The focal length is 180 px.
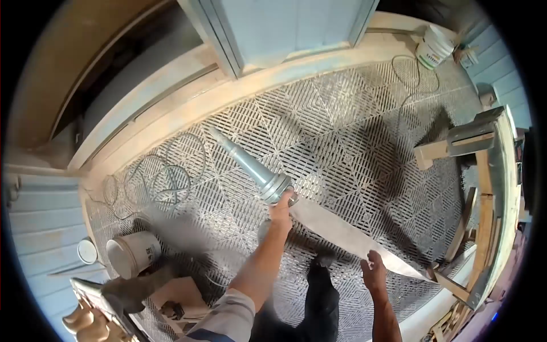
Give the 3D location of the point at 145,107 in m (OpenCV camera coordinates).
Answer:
(-0.904, -0.463, 0.972)

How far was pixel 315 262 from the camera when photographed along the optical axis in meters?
0.915

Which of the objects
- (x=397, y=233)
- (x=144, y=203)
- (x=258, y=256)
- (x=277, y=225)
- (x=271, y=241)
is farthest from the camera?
(x=144, y=203)

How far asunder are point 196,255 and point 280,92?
1232mm

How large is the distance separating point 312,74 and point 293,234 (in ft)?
3.421

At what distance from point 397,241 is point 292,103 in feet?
3.967

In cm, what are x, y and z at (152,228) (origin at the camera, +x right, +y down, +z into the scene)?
(-89.9, 43.8, 106.7)

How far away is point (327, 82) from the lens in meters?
1.023

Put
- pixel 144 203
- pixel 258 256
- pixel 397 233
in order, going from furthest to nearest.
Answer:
pixel 144 203
pixel 397 233
pixel 258 256

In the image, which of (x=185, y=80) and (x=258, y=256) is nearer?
(x=258, y=256)

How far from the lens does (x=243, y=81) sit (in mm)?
1043

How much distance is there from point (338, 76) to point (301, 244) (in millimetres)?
1140

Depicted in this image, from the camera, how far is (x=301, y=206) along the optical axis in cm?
52.8

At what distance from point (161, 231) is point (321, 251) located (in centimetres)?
113.1

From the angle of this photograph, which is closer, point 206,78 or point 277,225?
point 277,225

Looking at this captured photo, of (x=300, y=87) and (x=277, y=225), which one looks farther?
(x=300, y=87)

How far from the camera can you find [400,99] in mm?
975

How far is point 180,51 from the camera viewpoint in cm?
67.1

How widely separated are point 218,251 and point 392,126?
1453 millimetres

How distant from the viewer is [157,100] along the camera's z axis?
38.47 inches

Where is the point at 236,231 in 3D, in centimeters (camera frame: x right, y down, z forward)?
(-20.7, 38.0, 103.6)

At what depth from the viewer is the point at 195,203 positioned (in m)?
1.050

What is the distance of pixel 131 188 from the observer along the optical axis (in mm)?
1085
